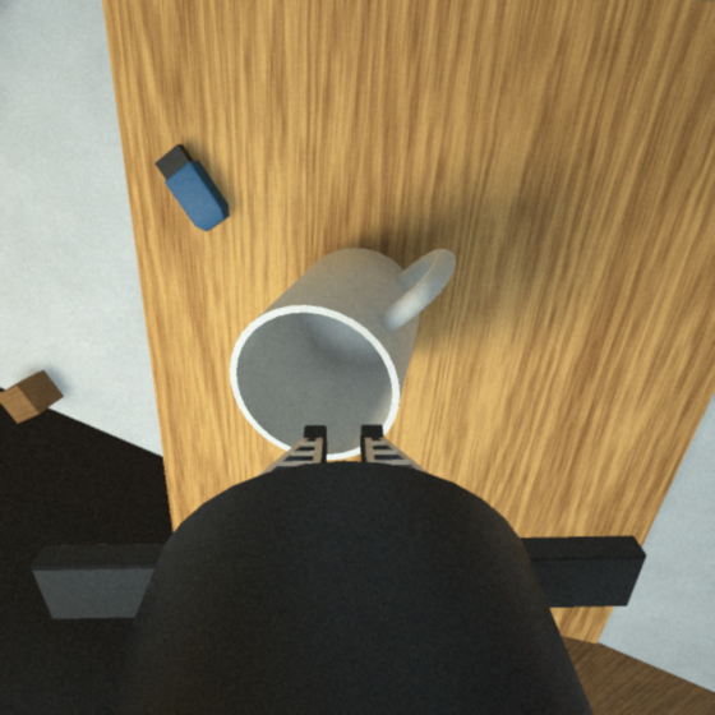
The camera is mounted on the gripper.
Which is the shorter reach from the fingertips, the cube or the mug?
Answer:
The mug
Checking alignment with the plug: does the arm go left or right?
Answer:
Left
What's the remaining forward stroke to the plug?
Answer:
18.2 cm
Tell me whether the spot at 153,217 sits left of the fingers.
Answer:
Yep
In end-effector terms, how much left/right and up/down until the tool tip points at the spot at 22,49?
Answer:
Left 18.3 cm, up 11.6 cm
How much left-right adjustment before the fingers are lined up with the spot at 492,373?
Answer:
Right 9.3 cm
Is the plug higher or lower than the gripper's aim point in the wrist camera, and by what distance?
Answer:
Up 4.4 cm
9 cm forward along the gripper axis — would that still leave it short of the spot at 153,217?
Answer:
Yep
